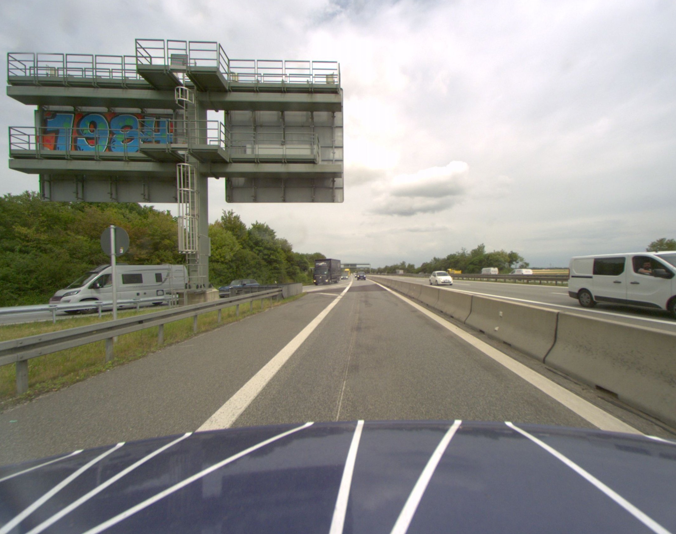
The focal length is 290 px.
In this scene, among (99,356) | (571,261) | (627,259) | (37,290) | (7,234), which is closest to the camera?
(99,356)

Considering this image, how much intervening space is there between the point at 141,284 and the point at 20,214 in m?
14.6

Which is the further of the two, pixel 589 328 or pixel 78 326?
pixel 78 326

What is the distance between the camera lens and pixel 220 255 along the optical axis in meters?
33.6

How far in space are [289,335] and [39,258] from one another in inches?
877

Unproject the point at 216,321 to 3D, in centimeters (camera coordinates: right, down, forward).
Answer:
(-386, 175, 954)

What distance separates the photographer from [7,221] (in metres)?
21.7

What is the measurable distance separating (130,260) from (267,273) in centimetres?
1539

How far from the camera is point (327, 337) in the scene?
7.38 meters

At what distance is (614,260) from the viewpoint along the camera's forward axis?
925cm

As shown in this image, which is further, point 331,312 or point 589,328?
point 331,312

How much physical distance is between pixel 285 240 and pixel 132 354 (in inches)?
1801

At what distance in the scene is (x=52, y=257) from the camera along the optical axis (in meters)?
21.9

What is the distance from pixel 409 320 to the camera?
9559 millimetres

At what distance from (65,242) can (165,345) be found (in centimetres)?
2490

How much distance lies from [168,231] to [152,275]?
14.0 meters

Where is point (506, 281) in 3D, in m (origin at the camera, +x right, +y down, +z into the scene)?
(20.08, 1.67, 32.59)

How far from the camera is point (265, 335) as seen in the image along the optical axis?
8.04 meters

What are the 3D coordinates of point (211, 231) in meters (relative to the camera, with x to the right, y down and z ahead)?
(-14.45, -4.05, 34.75)

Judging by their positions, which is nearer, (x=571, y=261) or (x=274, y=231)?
(x=571, y=261)

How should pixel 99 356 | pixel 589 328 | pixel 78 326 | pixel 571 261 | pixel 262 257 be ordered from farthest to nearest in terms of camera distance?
pixel 262 257 > pixel 78 326 > pixel 571 261 > pixel 589 328 > pixel 99 356

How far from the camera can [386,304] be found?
1446 cm

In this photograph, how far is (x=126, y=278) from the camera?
16.4 m
